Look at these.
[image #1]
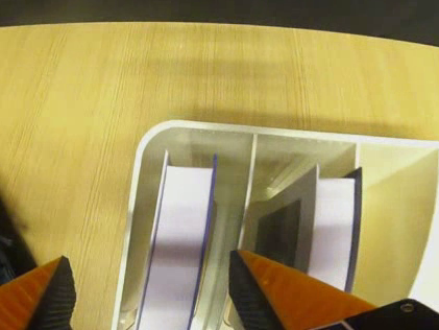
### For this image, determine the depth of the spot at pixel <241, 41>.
46.7 cm.

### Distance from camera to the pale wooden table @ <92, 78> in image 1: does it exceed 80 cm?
No.

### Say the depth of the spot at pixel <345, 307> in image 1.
10.0 cm.

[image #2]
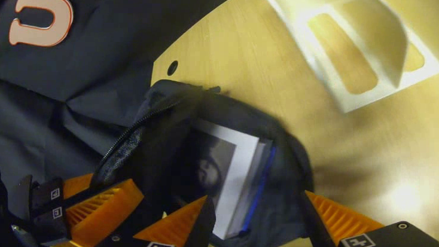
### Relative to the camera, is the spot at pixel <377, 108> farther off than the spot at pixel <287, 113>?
No.

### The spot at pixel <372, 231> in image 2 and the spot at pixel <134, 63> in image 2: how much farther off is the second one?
59.2 cm.

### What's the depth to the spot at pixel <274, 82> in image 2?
27.0 cm.

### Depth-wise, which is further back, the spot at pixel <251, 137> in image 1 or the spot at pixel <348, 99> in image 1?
The spot at pixel <348, 99> in image 1.

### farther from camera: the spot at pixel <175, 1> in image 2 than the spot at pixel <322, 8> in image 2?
Yes.

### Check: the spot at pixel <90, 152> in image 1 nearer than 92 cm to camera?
Yes.

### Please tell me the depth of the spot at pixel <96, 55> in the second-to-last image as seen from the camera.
46.1 cm.

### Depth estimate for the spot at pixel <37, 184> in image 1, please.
39.9 cm.

